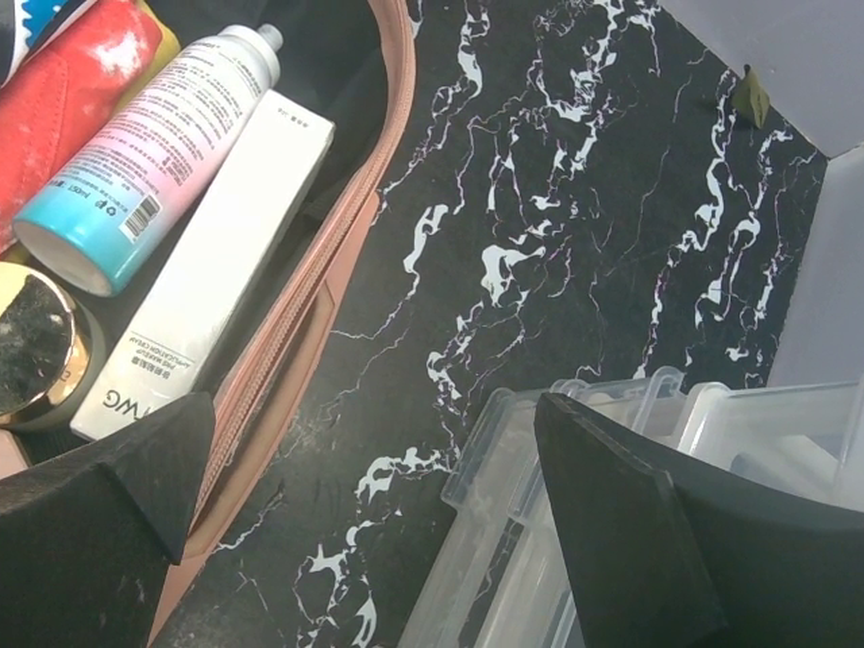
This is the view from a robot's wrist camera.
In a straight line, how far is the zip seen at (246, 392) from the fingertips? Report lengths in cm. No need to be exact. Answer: ~7 centimetres
